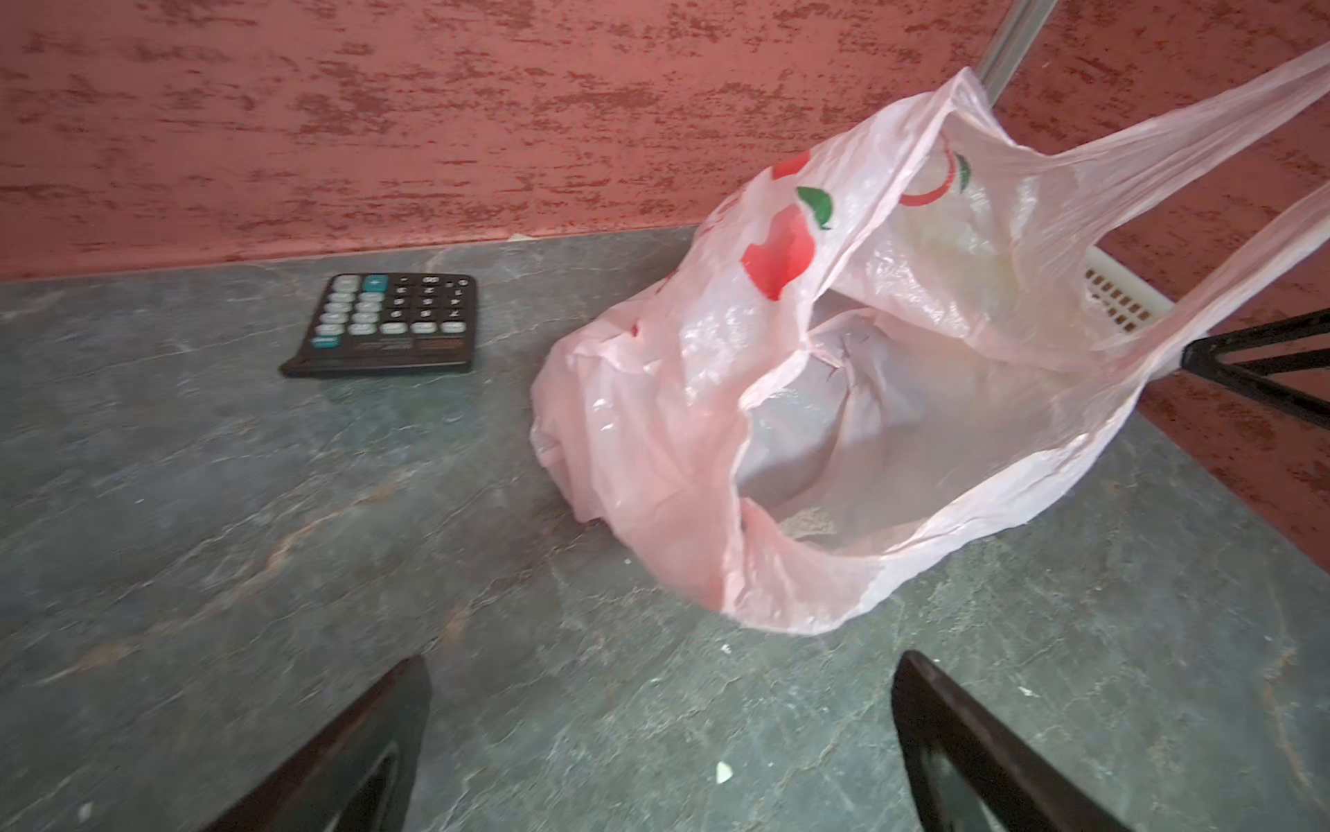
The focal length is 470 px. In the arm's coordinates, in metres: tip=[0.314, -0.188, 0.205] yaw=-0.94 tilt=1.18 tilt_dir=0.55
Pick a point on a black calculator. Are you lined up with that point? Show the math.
Black calculator: at (392, 324)
Going straight down, the gripper lands at: (588, 782)
Error right in the image ≈ -0.178 m
Error up in the image ≈ 0.267 m
Image right, in the arm's axes = (cos(yaw), sin(yaw)) = (cos(-0.94), sin(-0.94)) = (0.590, -0.808)
Image up, in the arm's axes = (-sin(yaw), cos(yaw)) = (0.808, 0.590)
Move = error right · image right + error up · image up = -0.178 · (0.590, -0.808) + 0.267 · (0.808, 0.590) = (0.111, 0.301) m
Goal = tip + move = (0.314, -0.188) + (0.111, 0.301) = (0.425, 0.113) m
Length of the move = √(0.111² + 0.301²) = 0.321 m
Lined up (within 0.02 m)? 0.321 ≥ 0.02, so no
